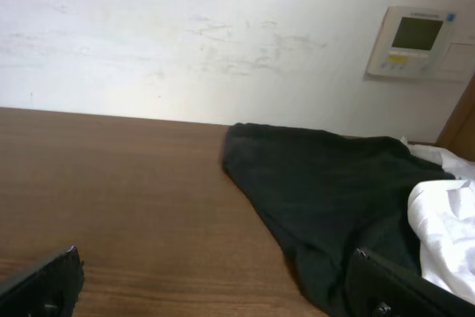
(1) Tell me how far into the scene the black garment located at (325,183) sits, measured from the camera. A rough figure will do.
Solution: approximately 436 millimeters
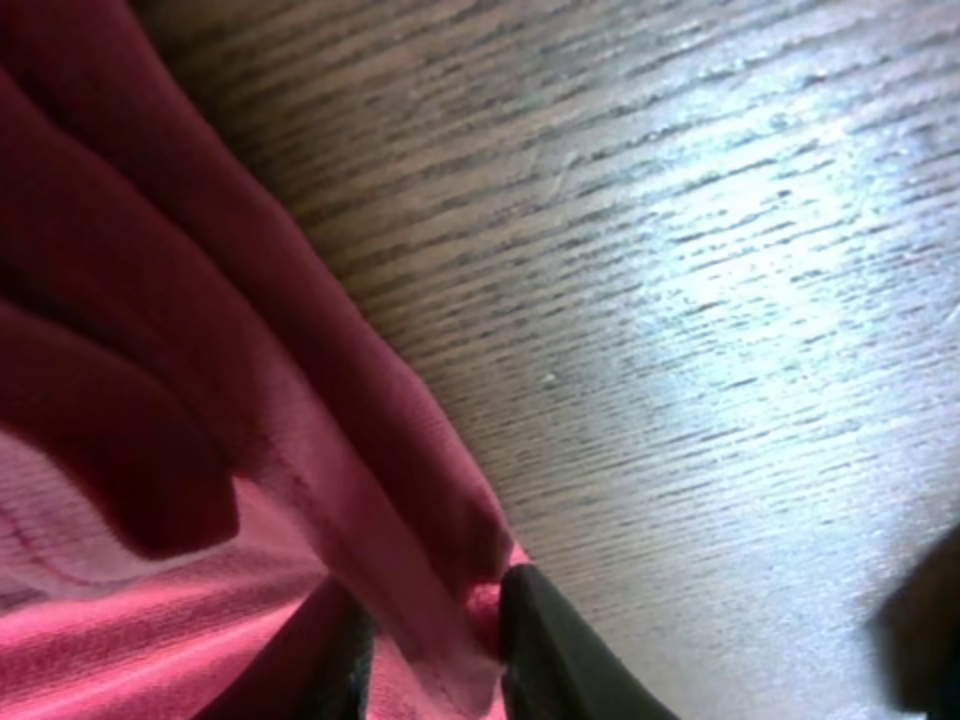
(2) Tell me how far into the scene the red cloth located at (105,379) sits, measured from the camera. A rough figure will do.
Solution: approximately 59 millimeters
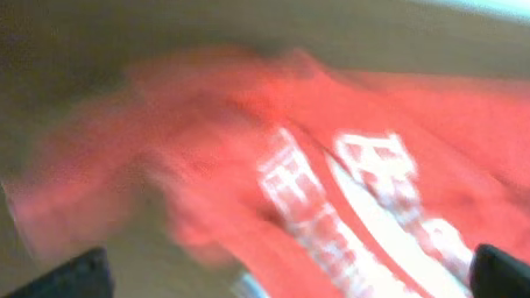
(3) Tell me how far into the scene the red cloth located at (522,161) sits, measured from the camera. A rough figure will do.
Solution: approximately 316 millimeters
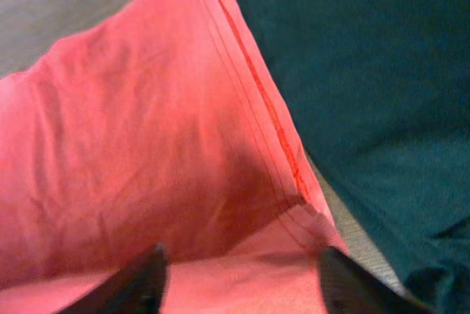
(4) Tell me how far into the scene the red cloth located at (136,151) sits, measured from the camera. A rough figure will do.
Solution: approximately 212 millimeters
